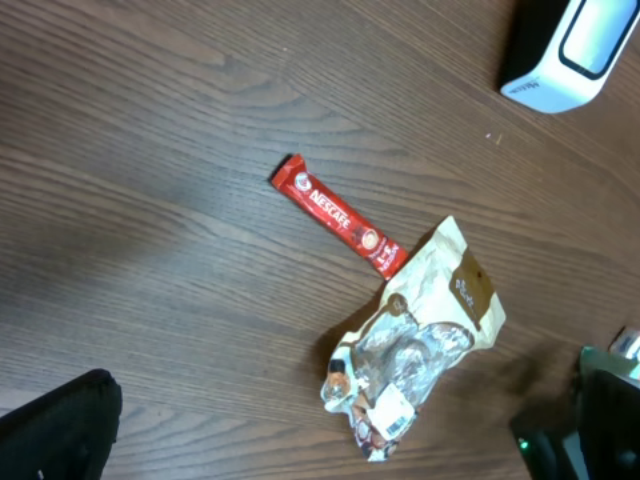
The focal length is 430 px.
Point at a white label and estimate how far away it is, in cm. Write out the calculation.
Location: (392, 412)
Endpoints: (376, 427), (404, 399)
Apparent span = sqrt((404 - 376)**2 + (427 - 399)**2) = 40 px
Actual span ~ 3.8 cm
Distance from the camera = focal length * actual span / apparent span = 430 * 3.8 / 40 = 40.9 cm
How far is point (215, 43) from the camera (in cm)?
33.2
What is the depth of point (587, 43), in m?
0.406
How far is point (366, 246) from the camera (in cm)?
40.0
